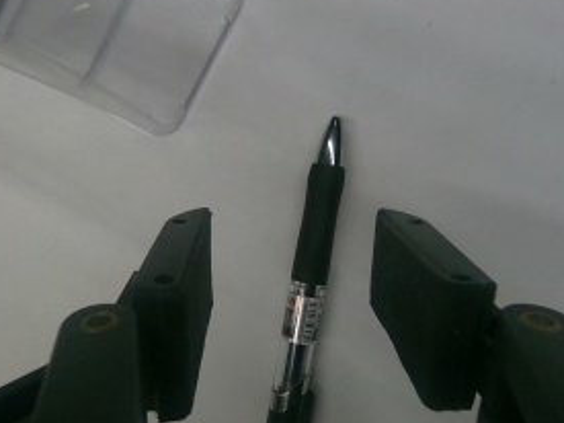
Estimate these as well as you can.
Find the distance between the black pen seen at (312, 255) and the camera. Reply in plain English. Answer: The estimated depth of the black pen seen at (312, 255) from the camera is 0.144 meters.
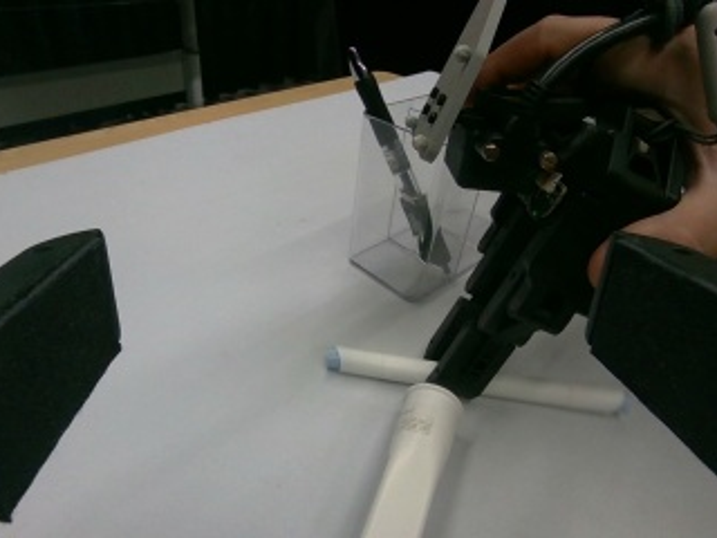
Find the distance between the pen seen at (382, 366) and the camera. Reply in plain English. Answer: The estimated depth of the pen seen at (382, 366) from the camera is 0.247 meters.
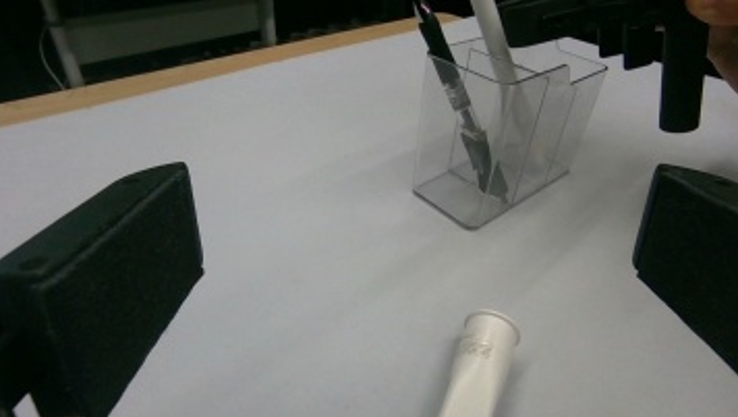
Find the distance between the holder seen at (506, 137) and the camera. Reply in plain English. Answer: The estimated depth of the holder seen at (506, 137) from the camera is 0.258 meters.
